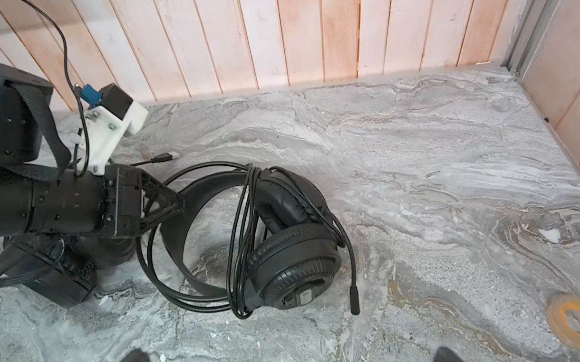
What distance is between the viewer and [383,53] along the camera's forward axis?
605mm

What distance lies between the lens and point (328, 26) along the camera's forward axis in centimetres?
57.1

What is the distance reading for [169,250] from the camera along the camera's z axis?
0.409 m

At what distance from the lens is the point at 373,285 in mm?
369

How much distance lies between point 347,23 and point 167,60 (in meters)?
0.347

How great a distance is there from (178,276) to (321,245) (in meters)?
0.219

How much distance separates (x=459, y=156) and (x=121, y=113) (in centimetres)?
44.1

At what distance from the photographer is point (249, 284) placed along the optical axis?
29.2 cm

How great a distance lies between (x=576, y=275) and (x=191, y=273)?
1.419 feet

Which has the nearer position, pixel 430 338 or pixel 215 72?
pixel 430 338

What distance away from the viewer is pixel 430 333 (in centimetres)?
33.2

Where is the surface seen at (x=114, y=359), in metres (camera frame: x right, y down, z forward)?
(-0.199, 0.190, 0.358)

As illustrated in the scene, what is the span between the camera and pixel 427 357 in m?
0.319

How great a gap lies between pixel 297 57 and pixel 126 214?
43.1 centimetres

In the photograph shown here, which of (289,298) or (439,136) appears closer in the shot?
(289,298)

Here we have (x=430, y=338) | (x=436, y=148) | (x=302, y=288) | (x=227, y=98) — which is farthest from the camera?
(x=227, y=98)

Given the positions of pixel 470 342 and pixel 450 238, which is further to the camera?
pixel 450 238

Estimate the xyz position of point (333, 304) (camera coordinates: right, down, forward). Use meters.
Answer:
(0.048, 0.132, 0.362)

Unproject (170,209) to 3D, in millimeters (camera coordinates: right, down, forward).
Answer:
(-141, 32, 373)

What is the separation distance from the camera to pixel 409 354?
0.323 m

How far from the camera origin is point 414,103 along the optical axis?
0.543 metres

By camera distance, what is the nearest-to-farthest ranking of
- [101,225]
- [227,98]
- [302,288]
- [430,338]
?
[302,288] < [101,225] < [430,338] < [227,98]

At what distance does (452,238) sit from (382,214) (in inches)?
3.40
